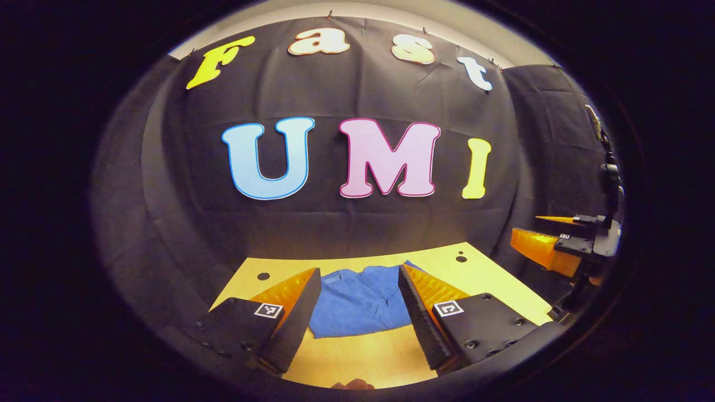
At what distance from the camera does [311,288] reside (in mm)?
122

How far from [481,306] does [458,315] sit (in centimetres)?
1.5

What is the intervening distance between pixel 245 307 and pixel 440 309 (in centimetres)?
9.5

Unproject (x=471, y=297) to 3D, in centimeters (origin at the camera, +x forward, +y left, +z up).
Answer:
(7.0, -6.2, -5.6)

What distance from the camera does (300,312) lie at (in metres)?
0.085

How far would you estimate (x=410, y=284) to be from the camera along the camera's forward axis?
106 millimetres

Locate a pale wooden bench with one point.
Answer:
(363,357)

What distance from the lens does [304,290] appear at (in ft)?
0.341

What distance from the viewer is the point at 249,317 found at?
54 millimetres

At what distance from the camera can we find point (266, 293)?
0.294 feet

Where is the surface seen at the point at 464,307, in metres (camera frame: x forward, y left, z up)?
(0.061, -0.052, -0.056)

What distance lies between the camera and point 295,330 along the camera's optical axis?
0.070 metres

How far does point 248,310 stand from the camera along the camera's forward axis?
0.197ft

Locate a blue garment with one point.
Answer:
(357,301)
